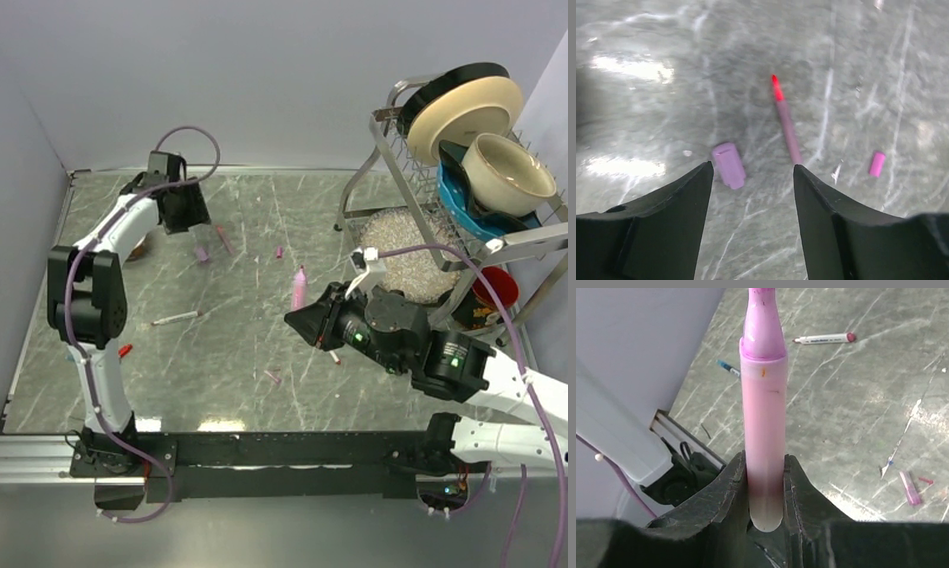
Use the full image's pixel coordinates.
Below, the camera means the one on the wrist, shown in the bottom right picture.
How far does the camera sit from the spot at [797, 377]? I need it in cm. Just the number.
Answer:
52.5
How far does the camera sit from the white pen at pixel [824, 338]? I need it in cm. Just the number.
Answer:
49.8
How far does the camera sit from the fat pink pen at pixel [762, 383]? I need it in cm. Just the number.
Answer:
10.0
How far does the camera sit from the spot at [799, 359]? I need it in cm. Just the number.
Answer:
53.1
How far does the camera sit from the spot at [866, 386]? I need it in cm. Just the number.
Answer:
43.9
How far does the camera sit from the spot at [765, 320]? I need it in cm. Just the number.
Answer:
9.3
